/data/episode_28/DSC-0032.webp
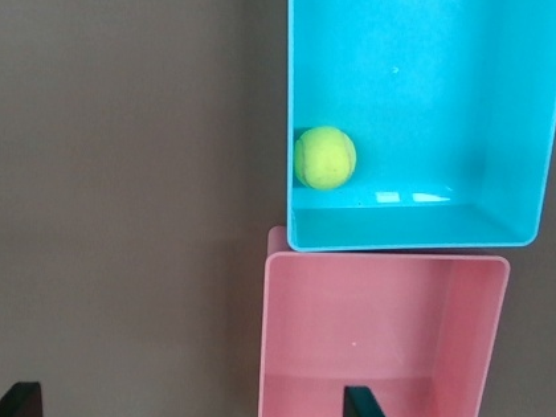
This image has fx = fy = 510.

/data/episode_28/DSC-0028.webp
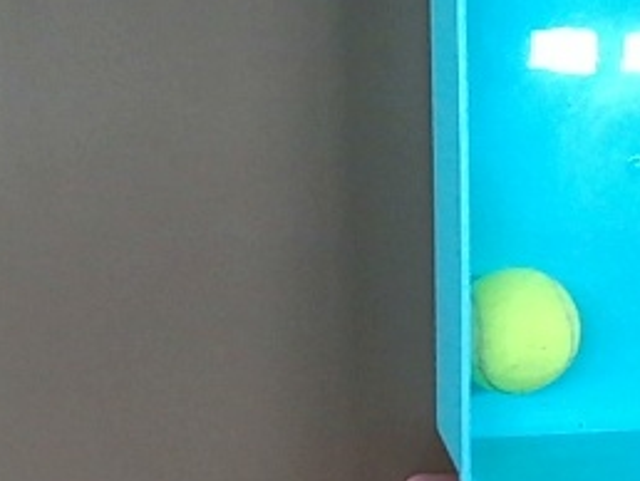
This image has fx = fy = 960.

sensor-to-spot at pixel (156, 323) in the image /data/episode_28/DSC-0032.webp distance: 61.7 cm
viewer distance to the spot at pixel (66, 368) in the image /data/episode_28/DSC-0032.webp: 62.8 cm
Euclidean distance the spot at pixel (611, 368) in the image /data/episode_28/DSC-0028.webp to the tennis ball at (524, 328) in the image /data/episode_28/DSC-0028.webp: 9.3 cm
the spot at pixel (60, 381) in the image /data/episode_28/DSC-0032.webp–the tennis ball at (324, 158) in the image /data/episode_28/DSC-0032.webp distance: 44.1 cm
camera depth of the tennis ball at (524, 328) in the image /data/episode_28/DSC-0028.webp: 49.6 cm
